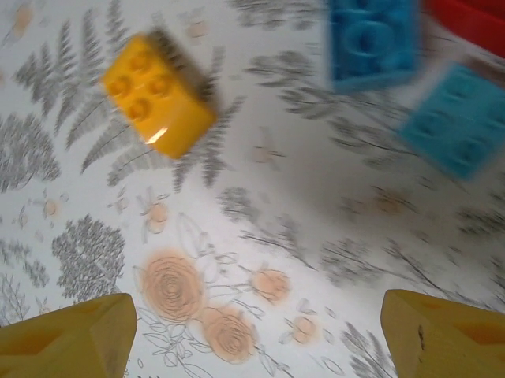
Suppose the orange lego at (170, 118) gets flicked horizontally so it crosses the whole picture before leaving. Does it go left or right?
right
If you swept your eyes down from the top edge of the picture, which of the orange lego at (170, 118) or the small blue brick at (374, 33) would you come to first?
the small blue brick
As the camera sees it, on which side, right or left, is the small blue brick at (374, 33) free to be touched without a sideways swipe also catching the orange lego at (170, 118)?
right
